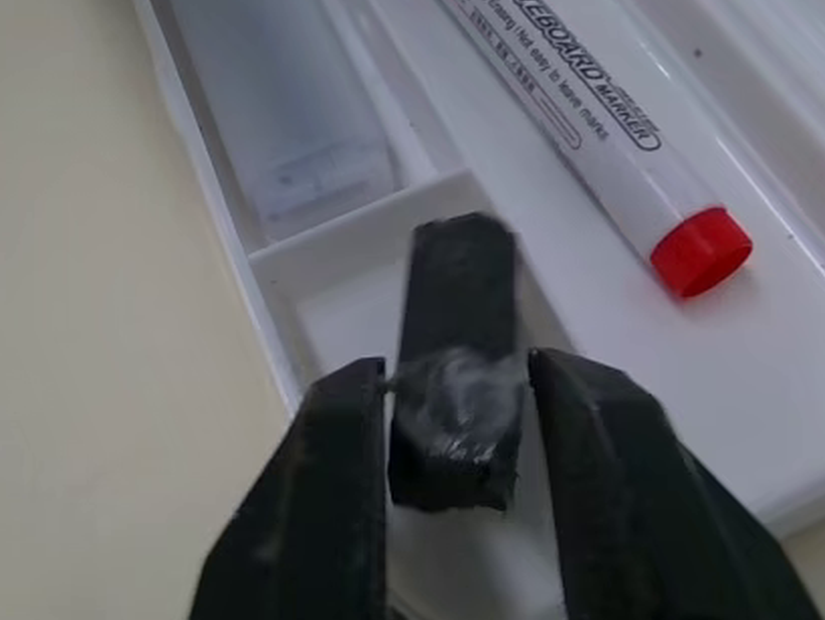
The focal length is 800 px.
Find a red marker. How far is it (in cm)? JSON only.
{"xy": [660, 204], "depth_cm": 12.4}
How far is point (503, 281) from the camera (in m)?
0.105
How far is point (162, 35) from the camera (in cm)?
16.4
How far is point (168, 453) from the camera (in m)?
0.127
